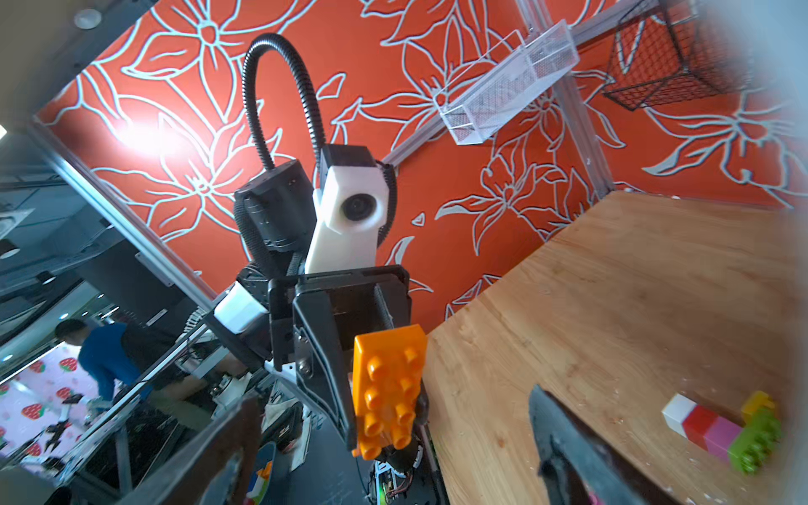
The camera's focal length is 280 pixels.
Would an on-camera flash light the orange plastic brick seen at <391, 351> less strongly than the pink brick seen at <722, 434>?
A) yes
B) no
B)
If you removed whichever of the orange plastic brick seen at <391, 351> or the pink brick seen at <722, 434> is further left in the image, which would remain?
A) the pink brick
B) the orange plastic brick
A)
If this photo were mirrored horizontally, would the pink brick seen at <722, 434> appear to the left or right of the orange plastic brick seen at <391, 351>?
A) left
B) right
A)
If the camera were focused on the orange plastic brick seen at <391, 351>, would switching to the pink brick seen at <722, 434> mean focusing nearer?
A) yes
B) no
B)
